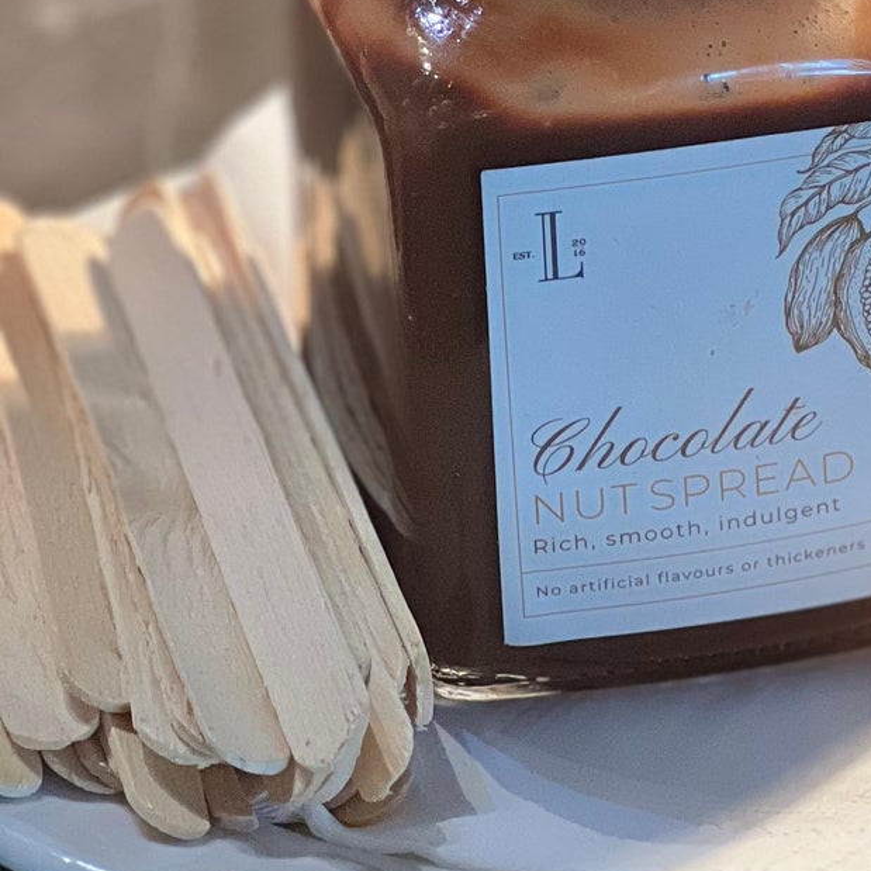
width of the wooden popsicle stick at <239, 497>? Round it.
1 centimetre
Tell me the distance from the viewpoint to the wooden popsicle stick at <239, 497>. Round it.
57 centimetres
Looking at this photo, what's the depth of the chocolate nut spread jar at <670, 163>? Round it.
55 centimetres
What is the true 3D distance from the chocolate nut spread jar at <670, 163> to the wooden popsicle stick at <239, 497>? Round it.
7 centimetres
